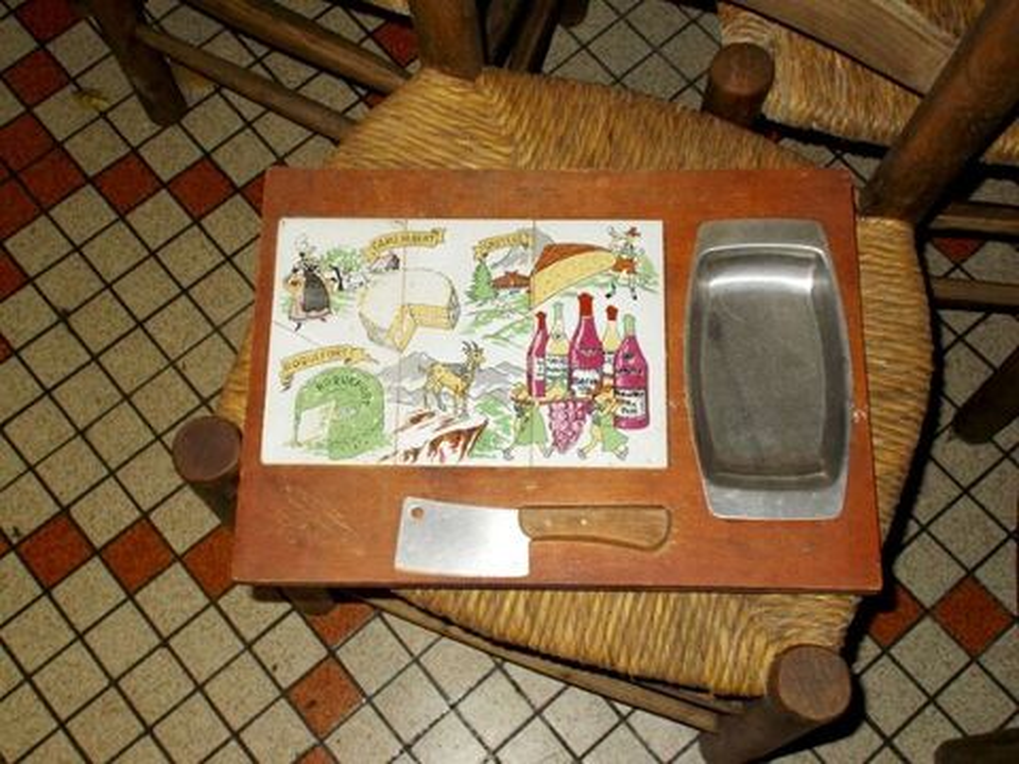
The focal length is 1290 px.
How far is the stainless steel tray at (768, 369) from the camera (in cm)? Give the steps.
Opposite edges: (770, 220), (768, 521)
Real span ≈ 19.3 cm
Span in pixels = √((770 - 768)² + (521 - 220)²) = 301 px
Depth = focal length · real span / span in pixels = 1290 · 19.3 / 301 = 82.7 cm
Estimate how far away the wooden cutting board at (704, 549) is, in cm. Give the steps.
Opposite edges: (248, 379), (868, 379)
Real span ≈ 36.1 cm
Span in pixels = 868 - 248 = 620 px
Depth = focal length · real span / span in pixels = 1290 · 36.1 / 620 = 75.1 cm
